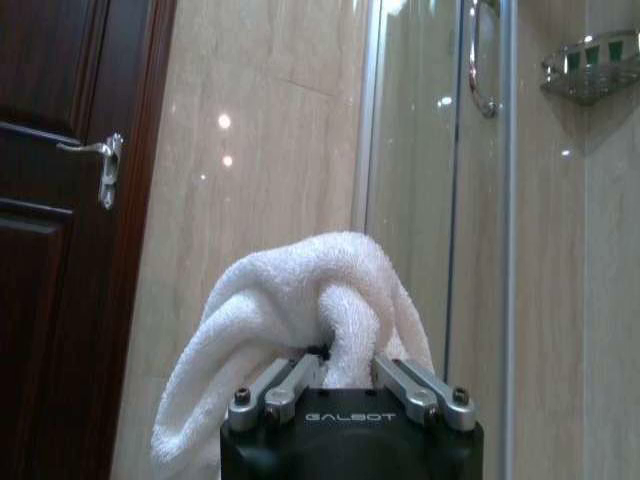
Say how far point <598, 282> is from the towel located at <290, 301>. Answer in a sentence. A straight line from point <598, 282> to the towel located at <290, 301> would be 1.227 meters long.
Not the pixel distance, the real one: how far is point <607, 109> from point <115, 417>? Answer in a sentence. The distance from point <607, 109> to point <115, 417> is 1.614 meters.
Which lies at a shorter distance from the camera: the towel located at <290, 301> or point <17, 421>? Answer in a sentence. Looking at the towel located at <290, 301> and point <17, 421>, the camera sits closer to the towel located at <290, 301>.
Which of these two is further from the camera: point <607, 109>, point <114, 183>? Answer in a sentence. Between point <607, 109> and point <114, 183>, the object deeper in the scene is point <607, 109>.
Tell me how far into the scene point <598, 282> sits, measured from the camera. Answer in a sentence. The distance from the camera to point <598, 282> is 1.035 meters.
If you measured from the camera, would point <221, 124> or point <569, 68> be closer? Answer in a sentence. Checking point <221, 124> against point <569, 68>, the one with less depth is point <221, 124>.
